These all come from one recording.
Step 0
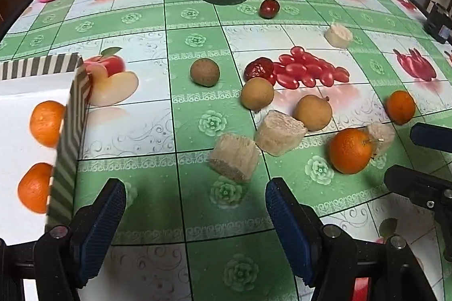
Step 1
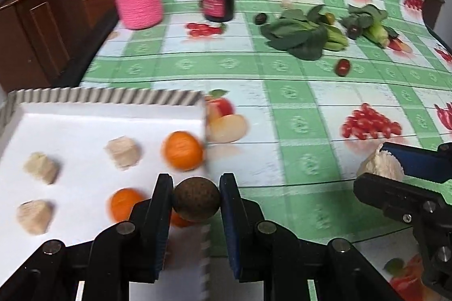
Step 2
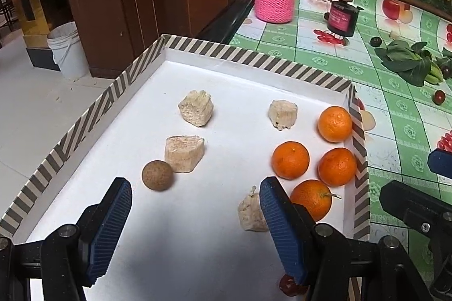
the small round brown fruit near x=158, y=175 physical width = 0.024 m
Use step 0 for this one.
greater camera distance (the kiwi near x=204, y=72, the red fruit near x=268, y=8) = the red fruit
